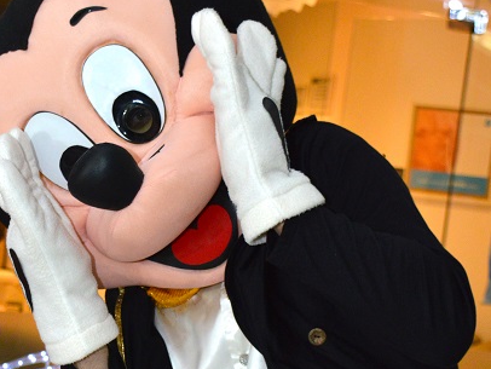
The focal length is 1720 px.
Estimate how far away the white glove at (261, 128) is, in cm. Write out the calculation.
Edges: (211, 9), (275, 230)
True size ≈ 27.6 cm
Size in the image = √((275 − 211)² + (230 − 9)²) = 230 px
Depth = focal length × true size / size in the image = 1720 × 27.6 / 230 = 206.4 cm
